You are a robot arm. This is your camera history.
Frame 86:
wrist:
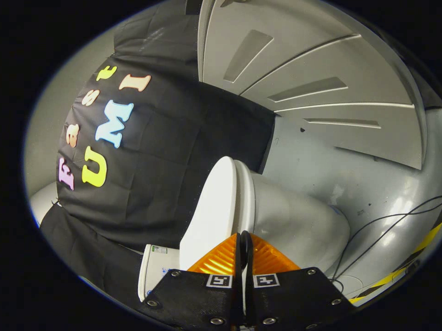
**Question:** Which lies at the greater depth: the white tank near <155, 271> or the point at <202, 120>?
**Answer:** the point at <202, 120>

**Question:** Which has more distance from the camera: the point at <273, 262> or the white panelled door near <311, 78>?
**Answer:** the white panelled door near <311, 78>

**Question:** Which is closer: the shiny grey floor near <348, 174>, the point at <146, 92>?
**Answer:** the shiny grey floor near <348, 174>

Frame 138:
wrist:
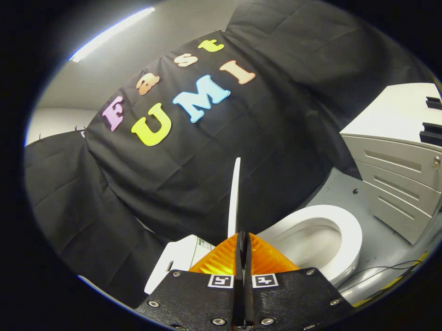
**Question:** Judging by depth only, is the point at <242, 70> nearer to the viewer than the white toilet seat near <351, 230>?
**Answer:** no

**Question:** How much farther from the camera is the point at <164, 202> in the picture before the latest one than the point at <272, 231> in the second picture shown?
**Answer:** 568 mm

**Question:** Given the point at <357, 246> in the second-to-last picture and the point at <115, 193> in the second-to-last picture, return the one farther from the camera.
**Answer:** the point at <115, 193> in the second-to-last picture

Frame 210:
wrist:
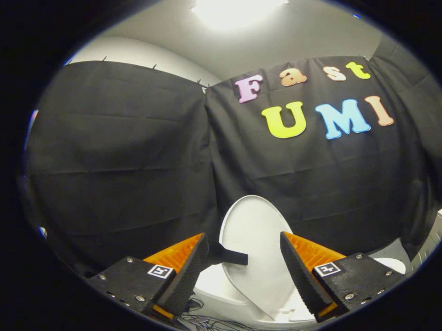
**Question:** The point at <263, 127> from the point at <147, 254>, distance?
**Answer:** roughly 1265 mm

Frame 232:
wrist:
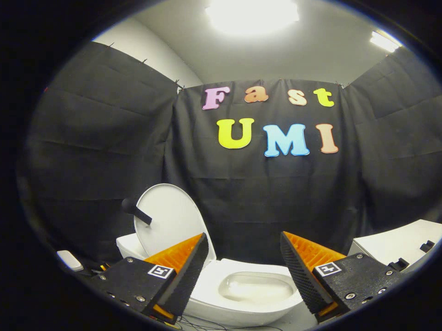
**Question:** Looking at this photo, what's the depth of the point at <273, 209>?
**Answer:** roughly 1066 mm

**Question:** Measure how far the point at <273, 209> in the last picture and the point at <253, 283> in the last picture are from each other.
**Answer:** roughly 742 mm

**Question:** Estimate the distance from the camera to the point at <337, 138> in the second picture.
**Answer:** roughly 943 mm

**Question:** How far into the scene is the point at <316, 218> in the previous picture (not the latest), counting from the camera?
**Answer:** roughly 820 mm

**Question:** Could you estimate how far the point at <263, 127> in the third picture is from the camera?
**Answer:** roughly 1045 mm

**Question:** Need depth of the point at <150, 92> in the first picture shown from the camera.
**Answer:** roughly 945 mm

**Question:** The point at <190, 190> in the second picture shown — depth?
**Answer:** roughly 1073 mm

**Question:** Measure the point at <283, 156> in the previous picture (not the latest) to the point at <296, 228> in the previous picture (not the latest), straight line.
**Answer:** roughly 606 mm

